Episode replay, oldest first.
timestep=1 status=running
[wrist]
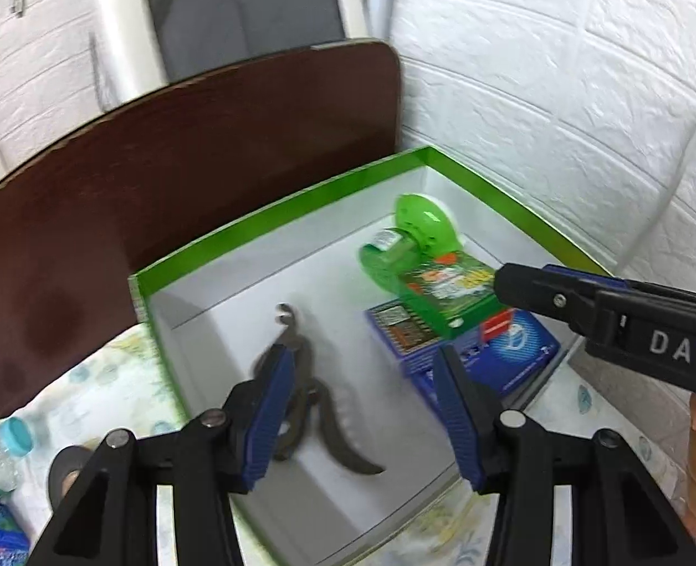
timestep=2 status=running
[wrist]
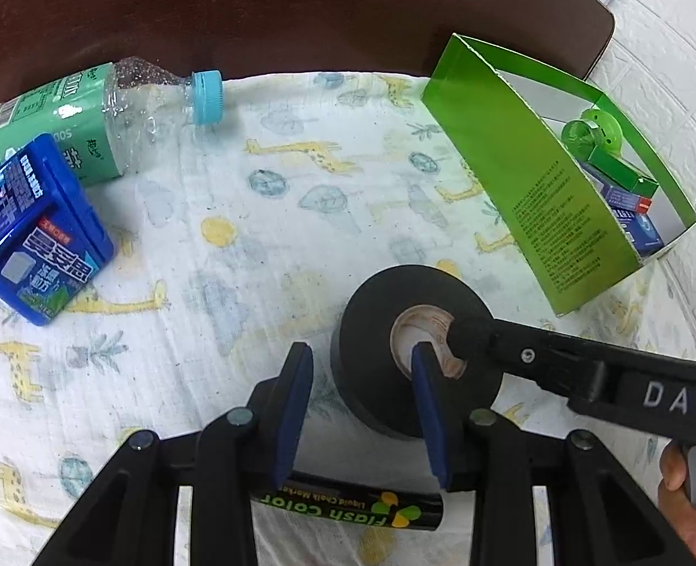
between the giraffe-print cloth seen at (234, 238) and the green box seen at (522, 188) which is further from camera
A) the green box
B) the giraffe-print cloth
A
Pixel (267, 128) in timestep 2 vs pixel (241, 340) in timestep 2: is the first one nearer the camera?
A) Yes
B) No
B
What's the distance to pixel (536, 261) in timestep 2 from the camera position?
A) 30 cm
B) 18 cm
B
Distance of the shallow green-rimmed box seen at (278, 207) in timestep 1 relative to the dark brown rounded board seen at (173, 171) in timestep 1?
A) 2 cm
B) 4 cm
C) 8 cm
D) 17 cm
C
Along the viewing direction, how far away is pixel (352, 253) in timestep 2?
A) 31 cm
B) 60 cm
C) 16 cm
C
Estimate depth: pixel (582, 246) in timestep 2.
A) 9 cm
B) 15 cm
B
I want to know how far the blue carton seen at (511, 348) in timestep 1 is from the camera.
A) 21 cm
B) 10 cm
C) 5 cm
A
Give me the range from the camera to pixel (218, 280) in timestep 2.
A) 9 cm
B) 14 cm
B
